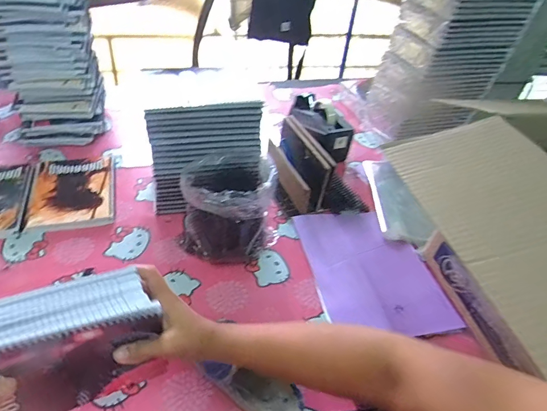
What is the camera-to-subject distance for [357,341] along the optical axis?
358mm

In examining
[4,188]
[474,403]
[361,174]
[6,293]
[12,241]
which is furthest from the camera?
[361,174]

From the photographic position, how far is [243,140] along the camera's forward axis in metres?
0.676

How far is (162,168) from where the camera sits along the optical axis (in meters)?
0.673

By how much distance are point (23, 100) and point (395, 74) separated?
849 millimetres

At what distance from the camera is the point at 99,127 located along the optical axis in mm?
907

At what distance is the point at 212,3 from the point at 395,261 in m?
1.408

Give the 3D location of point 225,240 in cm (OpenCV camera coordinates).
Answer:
(-8.2, 5.9, 64.0)

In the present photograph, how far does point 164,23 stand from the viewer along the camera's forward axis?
1.621m

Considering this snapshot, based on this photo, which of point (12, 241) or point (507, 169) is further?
point (12, 241)

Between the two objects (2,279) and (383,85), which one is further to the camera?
(383,85)

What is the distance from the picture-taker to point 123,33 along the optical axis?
1.599 meters

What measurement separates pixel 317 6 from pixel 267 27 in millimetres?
316

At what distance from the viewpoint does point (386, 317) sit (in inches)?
24.74

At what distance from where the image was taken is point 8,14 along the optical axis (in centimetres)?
70.7

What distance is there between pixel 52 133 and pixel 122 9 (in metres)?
0.952

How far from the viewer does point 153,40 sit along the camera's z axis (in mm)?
1657

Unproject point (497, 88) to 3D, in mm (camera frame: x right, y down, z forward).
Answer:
(1072, -564, 1923)

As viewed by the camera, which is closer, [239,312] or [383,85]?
[239,312]

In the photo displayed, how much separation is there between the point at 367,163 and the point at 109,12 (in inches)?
50.77

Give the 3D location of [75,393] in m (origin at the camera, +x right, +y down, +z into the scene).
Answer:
(-0.218, 0.207, 0.409)

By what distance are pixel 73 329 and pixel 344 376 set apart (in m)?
0.253

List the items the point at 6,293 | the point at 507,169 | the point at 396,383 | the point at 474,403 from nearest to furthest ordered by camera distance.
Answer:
the point at 474,403
the point at 396,383
the point at 507,169
the point at 6,293
